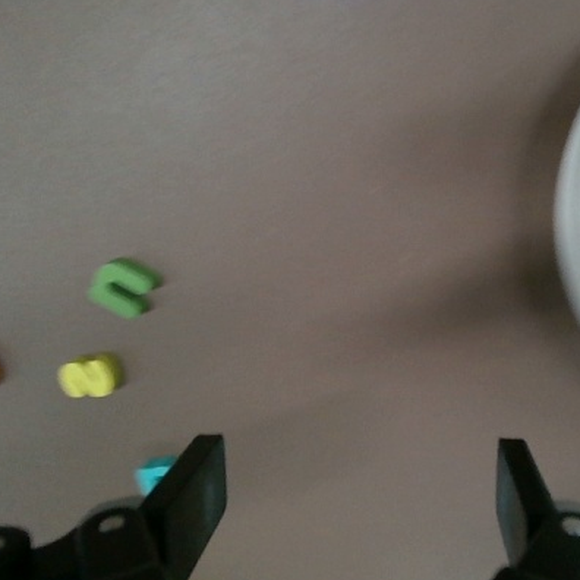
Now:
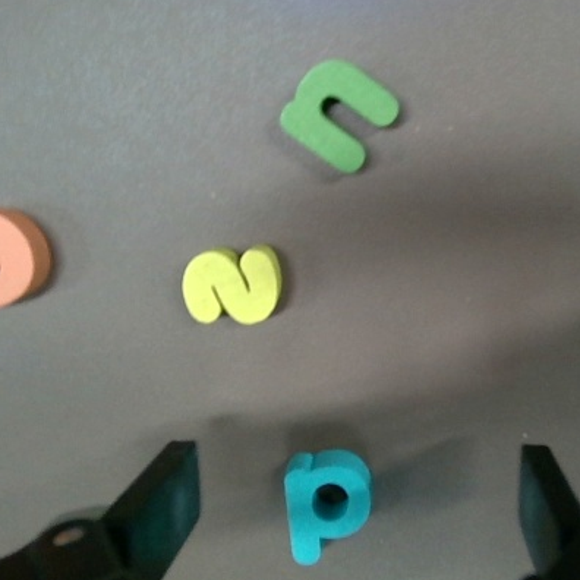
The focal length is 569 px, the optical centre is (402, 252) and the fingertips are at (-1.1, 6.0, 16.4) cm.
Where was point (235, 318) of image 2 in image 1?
[87, 397]
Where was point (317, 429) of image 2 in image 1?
[153, 446]
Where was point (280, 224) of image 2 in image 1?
[105, 344]
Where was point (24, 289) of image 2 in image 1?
out of view
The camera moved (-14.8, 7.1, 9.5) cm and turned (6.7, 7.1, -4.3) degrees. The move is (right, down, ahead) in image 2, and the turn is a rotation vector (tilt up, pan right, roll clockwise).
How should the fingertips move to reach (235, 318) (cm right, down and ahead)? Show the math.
In image 1: (87, 397)
Lens distortion: small
Without the rotation = (87, 397) rotated by (-6.7, -7.1, 4.3) degrees = (-41, 456)
Disparity in x = -41 - 235 = -276 px
Pixels from centre = -41 - 402 = -443 px
Depth = (focal length * move right - pixels from centre * move ahead) / disparity = (569 * (-14.8) - (-443) * 9.5) / (-276) = (-8421.2 - (-4208.5)) / (-276) = -4212.7 / (-276) = 15.3 cm
Right of the camera = (x - centre x) * depth / focal length = (235 - 402) * 15.3 / 569 = -4.5 cm
Down from the camera = (y - centre y) * depth / focal length = (318 - 252) * 15.3 / 569 = 1.8 cm
From the fingertips = (right, down, depth) - fingertips = (-4.5, 1.8, 15.3) - (-1.1, 6.0, 16.4) = (-3.4, -4.2, -1.1) cm
Is that point where the fingertips would close? no
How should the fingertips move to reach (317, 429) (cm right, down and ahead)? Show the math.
In image 1: (153, 446)
Lens distortion: small
Without the rotation = (153, 446) rotated by (-6.7, -7.1, 4.3) degrees = (30, 516)
Disparity in x = 30 - 317 = -287 px
Pixels from centre = 30 - 402 = -372 px
Depth = (focal length * move right - pixels from centre * move ahead) / disparity = (569 * (-14.8) - (-372) * 9.5) / (-287) = (-8421.2 - (-3534)) / (-287) = -4887.2 / (-287) = 17.0 cm
Right of the camera = (x - centre x) * depth / focal length = (317 - 402) * 17.0 / 569 = -2.5 cm
Down from the camera = (y - centre y) * depth / focal length = (429 - 252) * 17.0 / 569 = 5.3 cm
From the fingertips = (right, down, depth) - fingertips = (-2.5, 5.3, 17.0) - (-1.1, 6.0, 16.4) = (-1.4, -0.7, 0.6) cm
Is that point where the fingertips would close? maybe
